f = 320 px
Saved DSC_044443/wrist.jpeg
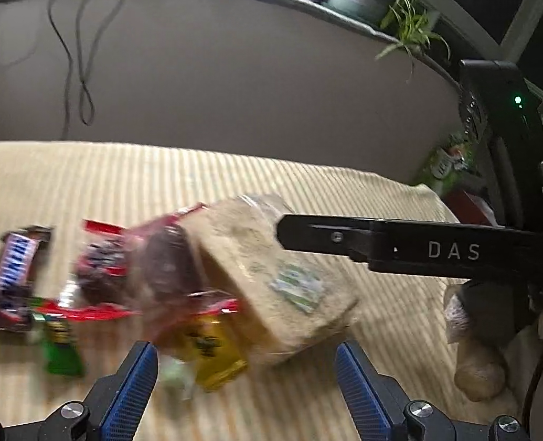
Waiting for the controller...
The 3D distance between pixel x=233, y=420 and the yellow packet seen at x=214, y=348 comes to 4 cm.
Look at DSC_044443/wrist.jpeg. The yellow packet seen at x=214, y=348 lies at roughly 17 cm from the camera.
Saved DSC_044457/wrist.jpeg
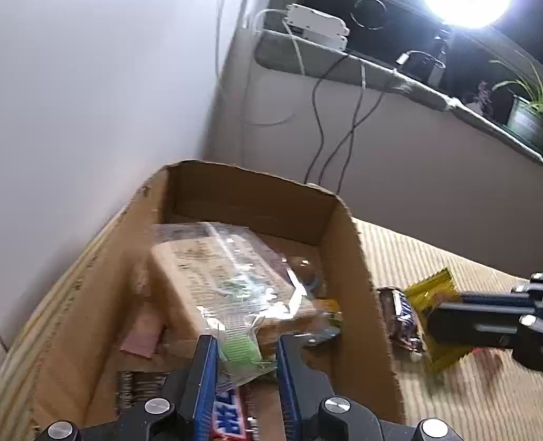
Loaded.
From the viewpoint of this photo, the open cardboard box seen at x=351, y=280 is 24 cm away.
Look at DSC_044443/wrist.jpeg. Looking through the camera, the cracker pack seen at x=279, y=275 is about 19 cm away.
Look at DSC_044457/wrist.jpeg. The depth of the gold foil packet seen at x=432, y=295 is 14 cm.
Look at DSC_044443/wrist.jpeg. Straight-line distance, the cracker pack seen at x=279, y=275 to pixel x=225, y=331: 5 cm.
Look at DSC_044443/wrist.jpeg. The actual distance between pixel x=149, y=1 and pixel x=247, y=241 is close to 49 cm.
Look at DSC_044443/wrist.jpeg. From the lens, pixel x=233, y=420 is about 15 cm away.
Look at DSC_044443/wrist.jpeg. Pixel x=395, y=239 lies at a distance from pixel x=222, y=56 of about 55 cm.
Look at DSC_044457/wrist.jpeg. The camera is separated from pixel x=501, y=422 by 20 cm.
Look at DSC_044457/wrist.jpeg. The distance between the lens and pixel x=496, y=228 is 72 cm.
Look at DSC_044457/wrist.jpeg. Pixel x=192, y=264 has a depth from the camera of 20 cm.
